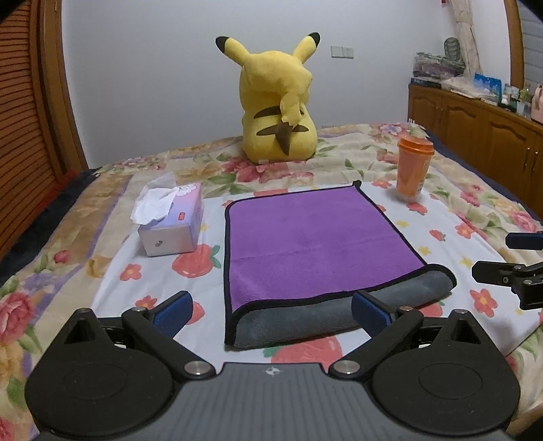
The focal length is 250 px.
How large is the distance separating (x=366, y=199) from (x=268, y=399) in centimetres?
50.9

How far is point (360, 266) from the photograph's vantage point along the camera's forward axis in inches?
13.78

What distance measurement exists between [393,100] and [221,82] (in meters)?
1.308

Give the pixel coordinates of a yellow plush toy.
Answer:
[277,115]

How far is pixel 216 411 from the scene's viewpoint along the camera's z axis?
0.044 meters

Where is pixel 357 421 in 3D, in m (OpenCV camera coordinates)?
(0.017, 0.039, 0.040)

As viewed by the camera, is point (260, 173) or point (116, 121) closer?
point (260, 173)

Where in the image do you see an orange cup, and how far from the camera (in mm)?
[414, 170], 451 mm

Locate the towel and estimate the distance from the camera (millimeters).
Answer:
[305, 230], 427 millimeters

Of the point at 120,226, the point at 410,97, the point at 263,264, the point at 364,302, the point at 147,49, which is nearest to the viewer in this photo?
the point at 364,302

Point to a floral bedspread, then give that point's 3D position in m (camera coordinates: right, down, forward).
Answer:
[101,210], at (-0.453, -0.065, 0.550)

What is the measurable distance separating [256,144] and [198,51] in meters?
1.152

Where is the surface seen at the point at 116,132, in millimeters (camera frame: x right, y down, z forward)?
(-1128, -736, 1449)

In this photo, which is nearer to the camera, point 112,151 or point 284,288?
point 284,288

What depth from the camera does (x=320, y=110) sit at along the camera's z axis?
1.640 metres

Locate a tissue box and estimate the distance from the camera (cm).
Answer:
(169, 227), 37.0 cm

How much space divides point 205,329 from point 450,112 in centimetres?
182.8

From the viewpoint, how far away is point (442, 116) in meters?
1.319

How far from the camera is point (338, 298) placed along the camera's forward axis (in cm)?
28.8

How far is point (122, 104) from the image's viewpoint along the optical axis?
4.399 ft

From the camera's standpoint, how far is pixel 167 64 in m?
1.262

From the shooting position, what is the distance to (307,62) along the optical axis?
141.8cm
